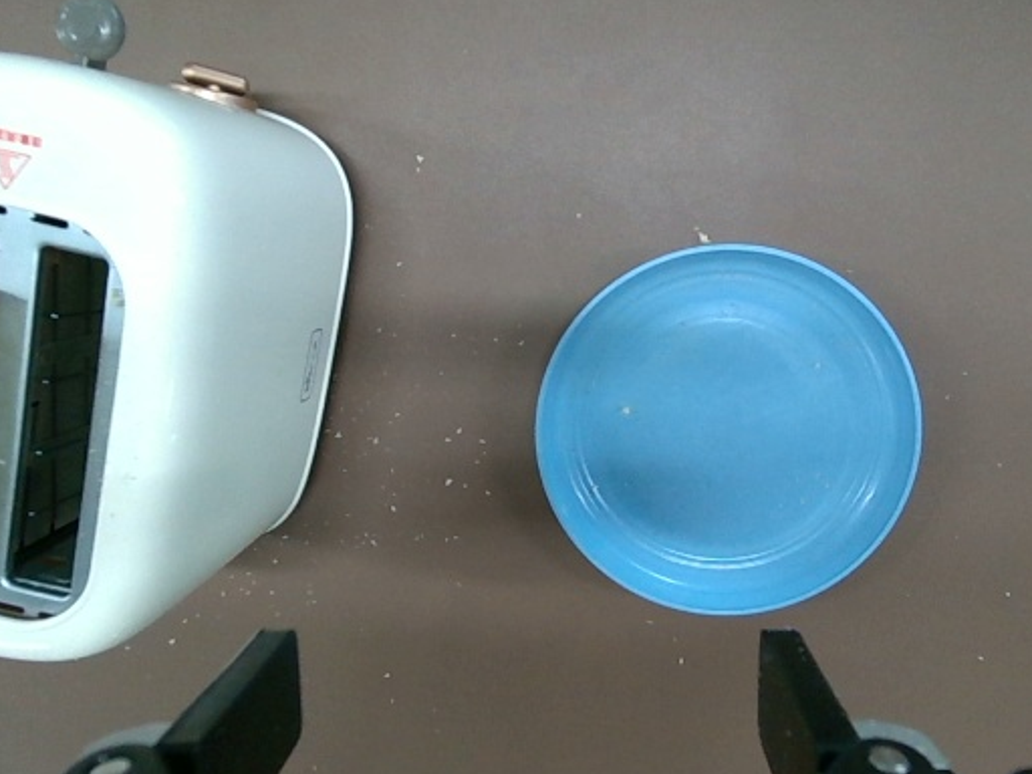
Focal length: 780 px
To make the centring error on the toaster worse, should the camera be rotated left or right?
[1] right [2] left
[1]
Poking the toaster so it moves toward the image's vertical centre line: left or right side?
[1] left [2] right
[1]
